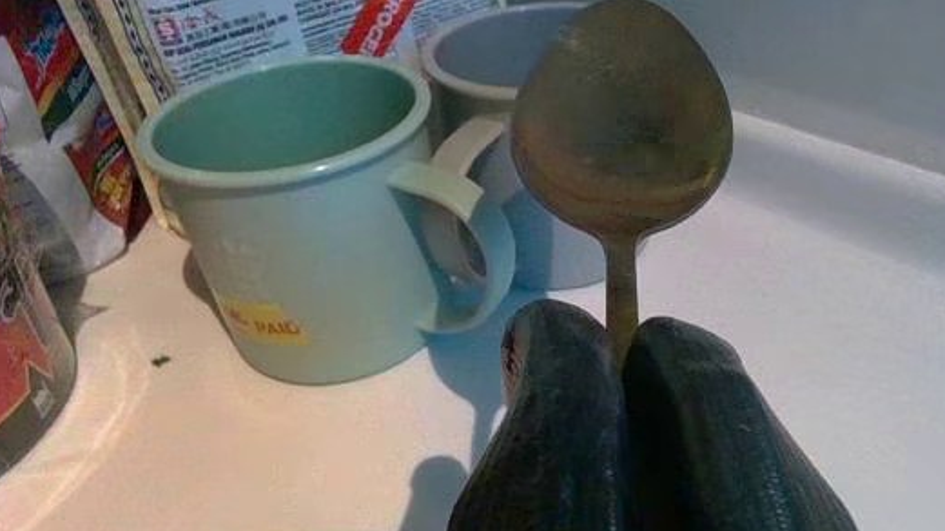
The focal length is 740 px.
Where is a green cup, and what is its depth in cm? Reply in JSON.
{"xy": [302, 169], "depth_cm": 19.1}
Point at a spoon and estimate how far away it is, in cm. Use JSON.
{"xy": [621, 142], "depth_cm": 13.8}
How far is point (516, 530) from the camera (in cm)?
6.0
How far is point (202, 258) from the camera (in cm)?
21.6
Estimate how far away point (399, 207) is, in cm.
20.9
